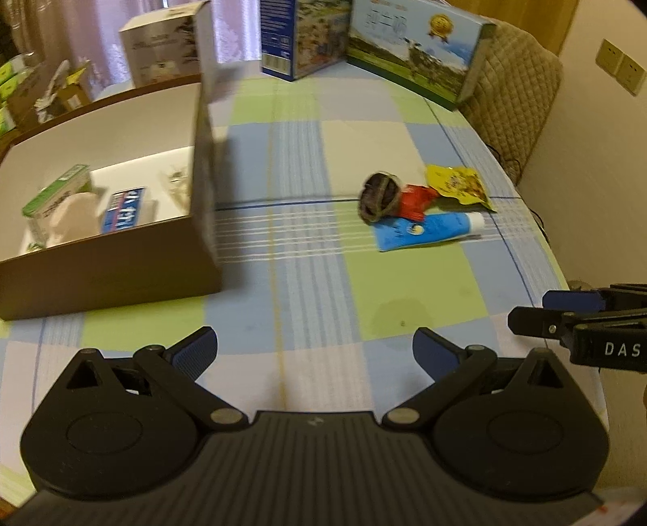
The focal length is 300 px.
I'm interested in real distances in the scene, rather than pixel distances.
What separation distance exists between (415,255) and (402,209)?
0.054m

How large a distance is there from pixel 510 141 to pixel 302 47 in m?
0.673

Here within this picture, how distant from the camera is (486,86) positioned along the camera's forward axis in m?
0.580

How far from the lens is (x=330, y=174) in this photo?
1.223 feet

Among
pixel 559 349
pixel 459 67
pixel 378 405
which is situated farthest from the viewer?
pixel 459 67

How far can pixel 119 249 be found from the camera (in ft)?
0.613

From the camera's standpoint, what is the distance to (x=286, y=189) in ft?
1.168

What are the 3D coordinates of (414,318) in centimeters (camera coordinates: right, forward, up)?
(9.5, 27.5, -6.0)

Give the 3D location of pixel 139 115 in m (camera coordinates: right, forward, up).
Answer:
(-0.232, 0.316, 0.185)

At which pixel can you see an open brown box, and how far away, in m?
(120, 266), 0.204 m

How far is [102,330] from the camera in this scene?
24.3 centimetres

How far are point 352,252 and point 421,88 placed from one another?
1.357 ft

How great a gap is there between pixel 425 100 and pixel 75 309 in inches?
25.46

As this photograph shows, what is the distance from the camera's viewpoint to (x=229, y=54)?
118.9 centimetres

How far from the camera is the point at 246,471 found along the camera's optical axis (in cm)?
4.3

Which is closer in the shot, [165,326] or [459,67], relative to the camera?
[165,326]

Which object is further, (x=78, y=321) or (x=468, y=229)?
(x=468, y=229)

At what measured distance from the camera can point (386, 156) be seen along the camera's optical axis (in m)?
0.401
